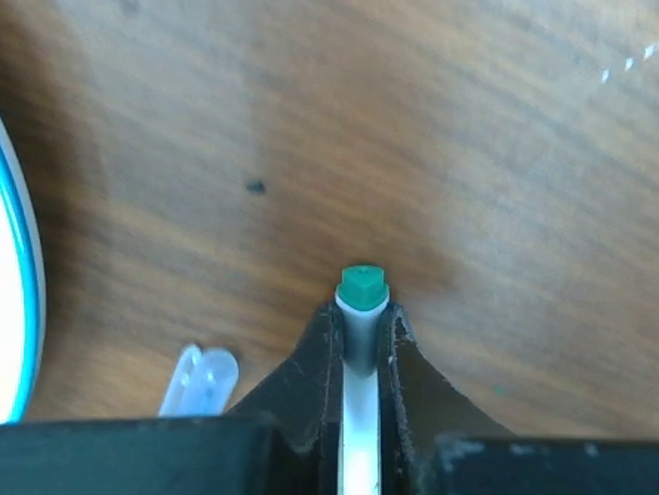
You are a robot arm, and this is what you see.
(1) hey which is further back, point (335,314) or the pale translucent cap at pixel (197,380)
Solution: The pale translucent cap at pixel (197,380).
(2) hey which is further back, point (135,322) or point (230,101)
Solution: Point (135,322).
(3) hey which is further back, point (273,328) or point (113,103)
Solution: Point (273,328).
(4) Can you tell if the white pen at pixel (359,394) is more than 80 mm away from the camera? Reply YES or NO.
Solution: YES.
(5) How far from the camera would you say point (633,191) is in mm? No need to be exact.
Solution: 136 mm.
